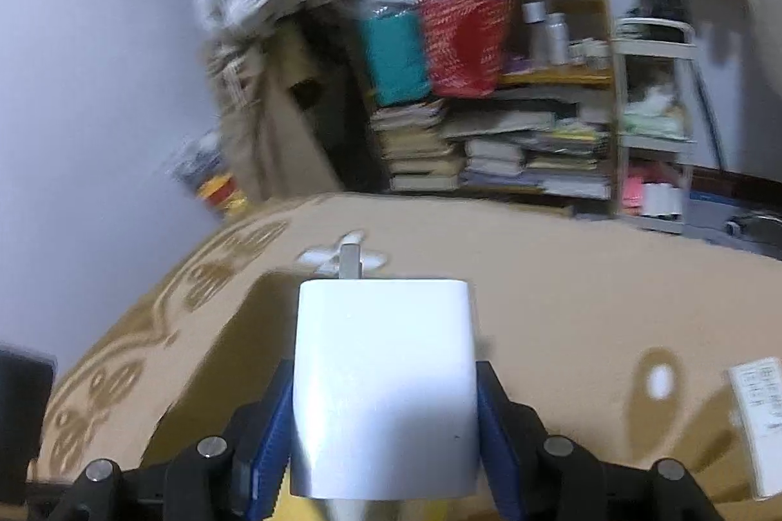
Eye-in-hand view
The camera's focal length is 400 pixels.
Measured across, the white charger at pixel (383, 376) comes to 5 cm.
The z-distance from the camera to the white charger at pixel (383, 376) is 10 cm.
